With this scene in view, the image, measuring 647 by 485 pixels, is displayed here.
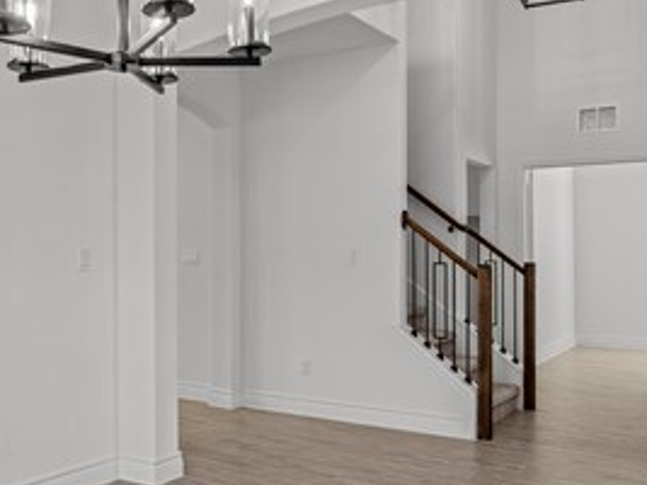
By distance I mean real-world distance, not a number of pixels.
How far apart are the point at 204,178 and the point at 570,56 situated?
3.82 meters

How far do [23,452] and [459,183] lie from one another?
178 inches

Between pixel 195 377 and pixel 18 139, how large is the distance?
347 centimetres

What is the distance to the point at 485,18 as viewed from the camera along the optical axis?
8134mm

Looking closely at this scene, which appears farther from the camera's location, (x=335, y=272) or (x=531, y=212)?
(x=531, y=212)

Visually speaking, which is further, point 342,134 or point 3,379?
point 342,134

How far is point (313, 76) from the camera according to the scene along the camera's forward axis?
245 inches

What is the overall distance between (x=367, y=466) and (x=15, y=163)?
9.04 ft

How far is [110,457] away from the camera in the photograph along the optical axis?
423 centimetres

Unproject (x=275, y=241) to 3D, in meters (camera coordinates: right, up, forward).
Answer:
(-0.43, 0.01, 6.32)

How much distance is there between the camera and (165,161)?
4.31 metres

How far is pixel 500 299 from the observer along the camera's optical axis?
749cm

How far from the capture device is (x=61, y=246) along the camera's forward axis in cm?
392

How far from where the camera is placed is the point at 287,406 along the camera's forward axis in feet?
20.5

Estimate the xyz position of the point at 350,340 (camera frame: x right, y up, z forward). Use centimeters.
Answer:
(18, -77, 598)

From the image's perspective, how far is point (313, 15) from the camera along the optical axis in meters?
3.88

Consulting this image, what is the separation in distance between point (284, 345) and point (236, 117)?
1.95m

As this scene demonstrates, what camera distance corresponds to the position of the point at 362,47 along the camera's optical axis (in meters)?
6.01

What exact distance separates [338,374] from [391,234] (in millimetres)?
1182

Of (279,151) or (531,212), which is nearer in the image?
(279,151)

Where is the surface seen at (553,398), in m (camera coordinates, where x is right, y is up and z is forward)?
(2.06, -1.44, 7.27)

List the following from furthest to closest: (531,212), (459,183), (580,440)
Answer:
(531,212) → (459,183) → (580,440)

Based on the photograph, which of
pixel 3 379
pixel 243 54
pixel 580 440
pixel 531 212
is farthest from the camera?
pixel 531 212
